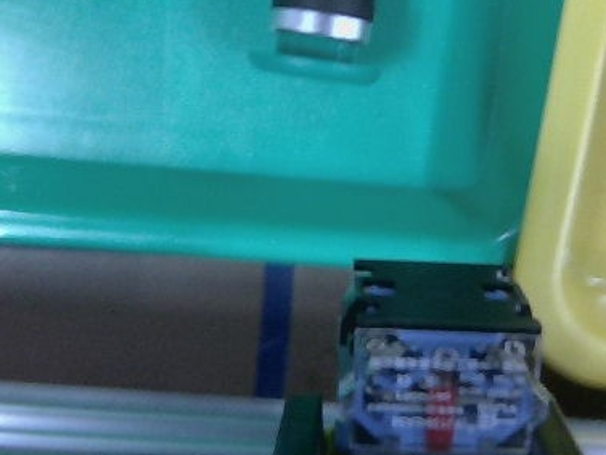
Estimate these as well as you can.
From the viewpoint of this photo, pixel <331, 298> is 0.26 m away.
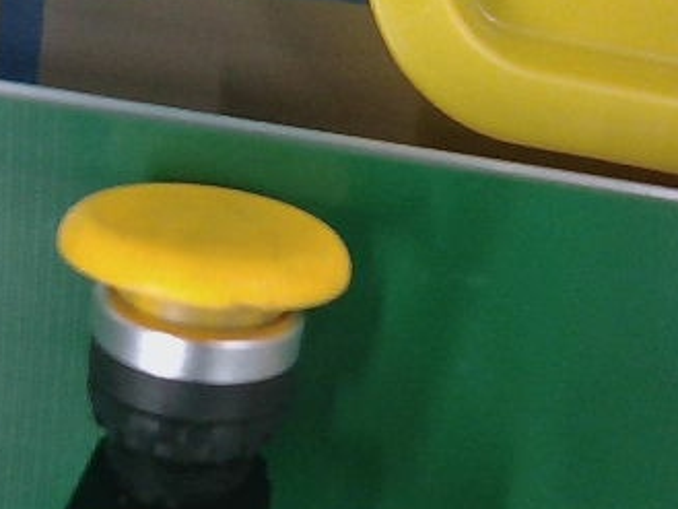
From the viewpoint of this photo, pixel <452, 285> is 0.15 m away.
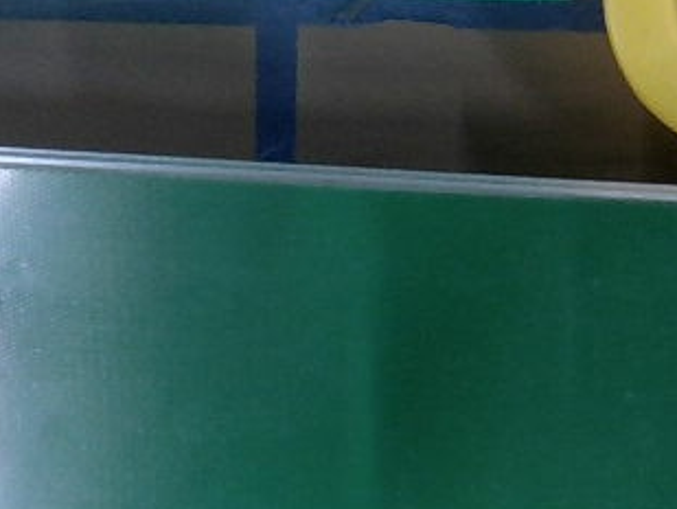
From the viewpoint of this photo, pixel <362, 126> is 0.25 m away.
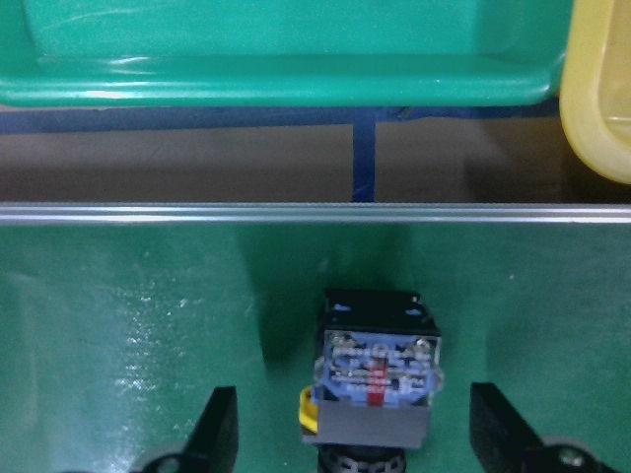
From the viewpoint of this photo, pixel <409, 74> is 0.18 m away.
